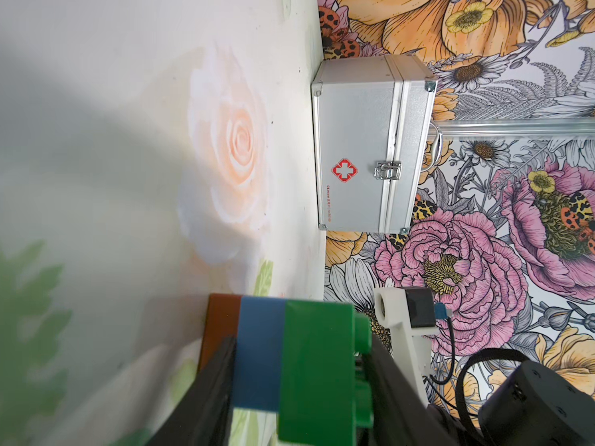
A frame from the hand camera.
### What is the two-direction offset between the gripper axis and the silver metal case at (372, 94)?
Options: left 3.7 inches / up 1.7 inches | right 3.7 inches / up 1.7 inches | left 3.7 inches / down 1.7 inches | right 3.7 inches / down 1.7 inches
right 3.7 inches / up 1.7 inches

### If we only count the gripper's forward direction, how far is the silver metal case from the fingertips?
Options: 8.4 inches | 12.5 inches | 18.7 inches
12.5 inches

